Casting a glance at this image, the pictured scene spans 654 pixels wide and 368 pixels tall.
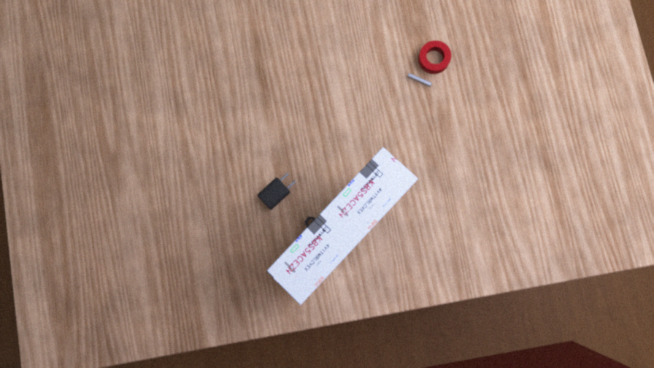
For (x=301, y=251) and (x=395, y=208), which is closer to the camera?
(x=301, y=251)

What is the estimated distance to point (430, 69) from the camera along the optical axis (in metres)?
0.854

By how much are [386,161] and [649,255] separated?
21.65 inches

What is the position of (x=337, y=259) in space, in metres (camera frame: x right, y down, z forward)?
(0.012, 0.088, 0.563)

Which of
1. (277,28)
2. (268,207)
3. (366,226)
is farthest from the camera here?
(277,28)

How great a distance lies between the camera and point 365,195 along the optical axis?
57.0 centimetres

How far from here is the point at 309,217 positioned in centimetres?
84.4

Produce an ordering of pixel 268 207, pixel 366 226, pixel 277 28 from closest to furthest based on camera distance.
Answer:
1. pixel 366 226
2. pixel 268 207
3. pixel 277 28

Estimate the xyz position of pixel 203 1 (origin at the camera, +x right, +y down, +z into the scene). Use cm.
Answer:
(-23.4, -34.6, 91.4)

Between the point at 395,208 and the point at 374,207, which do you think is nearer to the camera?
the point at 374,207

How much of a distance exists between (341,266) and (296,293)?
28.7 centimetres

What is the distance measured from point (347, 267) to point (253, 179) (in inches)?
9.00

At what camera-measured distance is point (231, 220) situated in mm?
862

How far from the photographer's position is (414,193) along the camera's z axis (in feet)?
2.784

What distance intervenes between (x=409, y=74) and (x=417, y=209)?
0.789 feet

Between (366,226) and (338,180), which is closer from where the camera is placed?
(366,226)

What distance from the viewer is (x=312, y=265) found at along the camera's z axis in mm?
563

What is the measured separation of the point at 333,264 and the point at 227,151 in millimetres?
397

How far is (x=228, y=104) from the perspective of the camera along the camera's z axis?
888 millimetres

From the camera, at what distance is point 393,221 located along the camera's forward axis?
0.845 metres

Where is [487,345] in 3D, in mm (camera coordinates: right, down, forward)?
(482, 487, 1455)

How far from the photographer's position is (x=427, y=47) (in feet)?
2.818

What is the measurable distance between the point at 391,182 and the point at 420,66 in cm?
38.1
